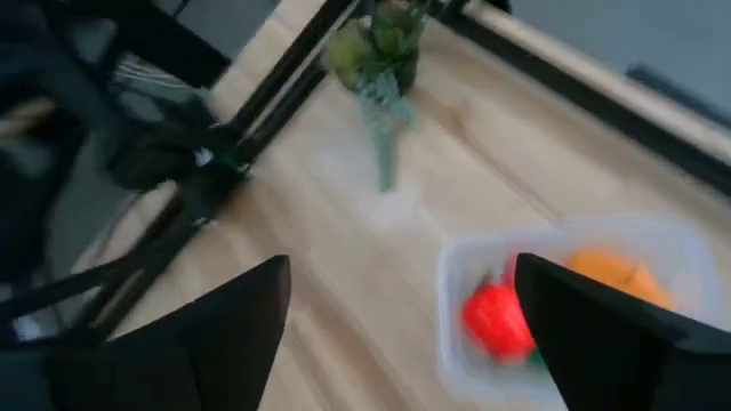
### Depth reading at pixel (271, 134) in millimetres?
approx. 538mm

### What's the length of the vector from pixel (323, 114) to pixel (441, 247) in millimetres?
approx. 249mm

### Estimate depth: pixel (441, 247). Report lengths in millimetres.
approx. 395mm

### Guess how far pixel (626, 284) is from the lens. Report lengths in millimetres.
approx. 284mm

